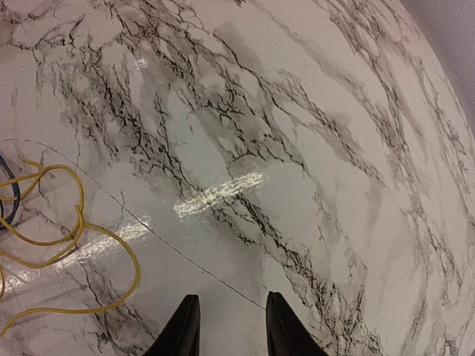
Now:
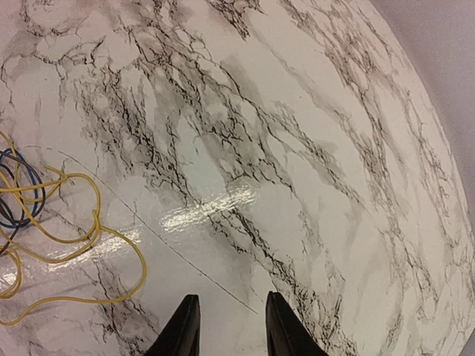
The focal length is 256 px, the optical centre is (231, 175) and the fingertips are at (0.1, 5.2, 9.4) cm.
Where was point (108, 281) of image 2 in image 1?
[98, 285]
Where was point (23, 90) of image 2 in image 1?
out of view
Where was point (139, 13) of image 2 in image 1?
out of view
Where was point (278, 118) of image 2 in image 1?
[283, 87]
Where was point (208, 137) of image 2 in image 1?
[203, 113]
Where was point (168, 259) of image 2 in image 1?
[163, 256]
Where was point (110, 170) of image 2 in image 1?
[93, 159]
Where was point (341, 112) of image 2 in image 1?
[353, 80]
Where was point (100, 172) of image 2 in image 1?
[82, 161]
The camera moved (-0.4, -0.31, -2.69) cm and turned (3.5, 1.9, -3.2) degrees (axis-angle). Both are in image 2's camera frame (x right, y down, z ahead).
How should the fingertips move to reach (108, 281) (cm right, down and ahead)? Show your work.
In image 1: (98, 285)
Lens distortion: too large to triangulate
Estimated depth ≈ 14.6 cm
Right of the camera ≈ -8.1 cm
Down from the camera ≈ 7.0 cm
From the fingertips = (right, down, depth) - fingertips = (-8.1, 7.0, 14.6) - (0.1, 5.2, 9.4) = (-8.2, 1.8, 5.2) cm
Between the fingers? no
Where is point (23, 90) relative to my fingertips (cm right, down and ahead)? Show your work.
In image 1: out of view, so can't triangulate
Estimated depth ≈ 15.3 cm
Right of the camera ≈ -17.0 cm
Down from the camera ≈ -6.9 cm
From the fingertips = (right, down, depth) - fingertips = (-17.0, -6.9, 15.3) - (0.1, 5.2, 9.4) = (-17.1, -12.1, 5.9) cm
Between the fingers? no
